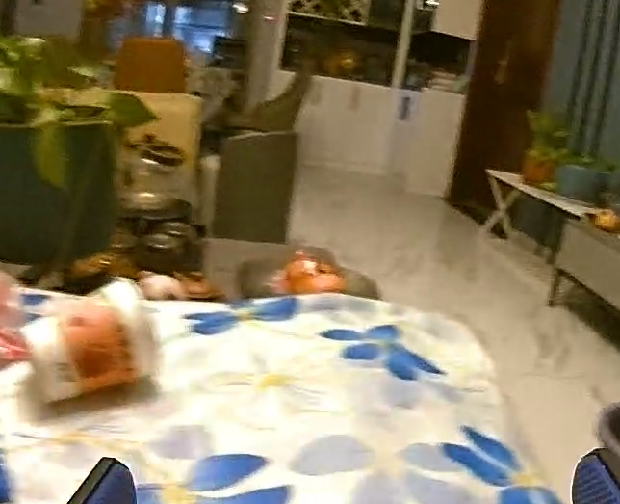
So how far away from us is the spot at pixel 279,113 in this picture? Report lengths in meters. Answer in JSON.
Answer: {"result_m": 3.816}
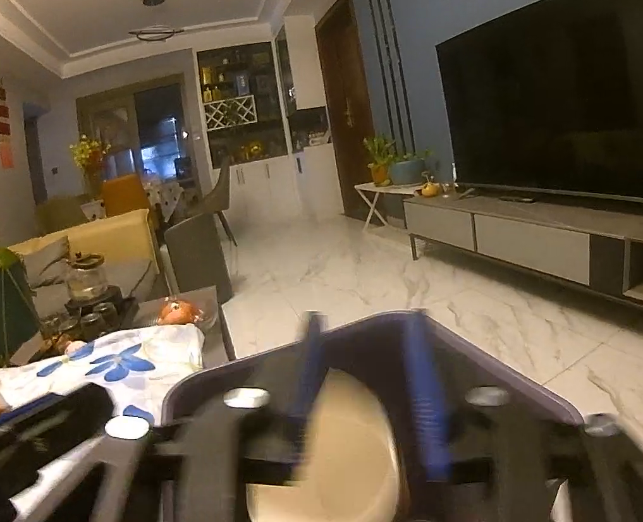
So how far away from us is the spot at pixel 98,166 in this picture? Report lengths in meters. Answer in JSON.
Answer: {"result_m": 3.442}
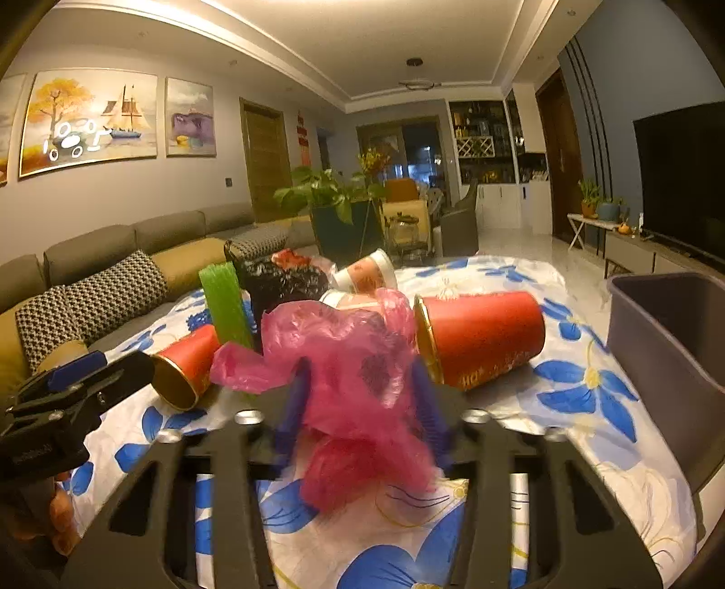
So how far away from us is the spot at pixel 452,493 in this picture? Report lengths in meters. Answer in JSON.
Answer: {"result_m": 0.116}
